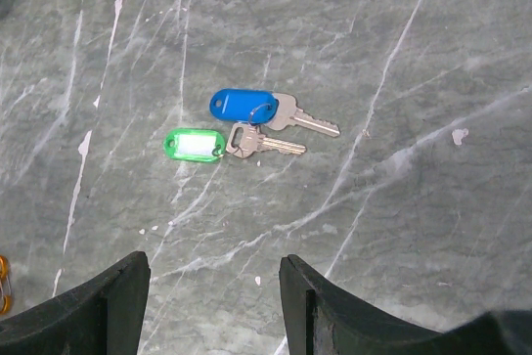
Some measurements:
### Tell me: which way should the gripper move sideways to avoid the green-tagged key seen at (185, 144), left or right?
Right.

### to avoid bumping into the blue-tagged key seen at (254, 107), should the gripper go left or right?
Left.

